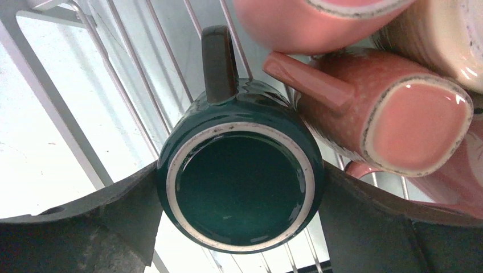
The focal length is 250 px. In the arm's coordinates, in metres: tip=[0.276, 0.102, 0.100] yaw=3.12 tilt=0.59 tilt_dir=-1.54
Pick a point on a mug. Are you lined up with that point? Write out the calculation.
Mug: at (242, 174)
Going straight down, the gripper lands at: (240, 164)
Gap right in the image ≈ 0.002 m
Gap up in the image ≈ 0.010 m (measured parallel to the ground, though from here the point appears below the landing spot)
Image right, in the arm's axes = (cos(yaw), sin(yaw)) = (cos(3.12), sin(3.12)) = (-1.000, 0.022)
Image up, in the arm's axes = (-sin(yaw), cos(yaw)) = (-0.022, -1.000)
Move = gap right * image right + gap up * image up = 0.002 * (-1.000, 0.022) + 0.010 * (-0.022, -1.000) = (-0.002, -0.010) m
Target = tip + move = (0.276, 0.102) + (-0.002, -0.010) = (0.274, 0.092) m
Distance to move = sqrt((-0.002)^2 + (-0.010)^2) = 0.010 m
Lined up (within 0.02 m)? 0.010 < 0.02, so yes
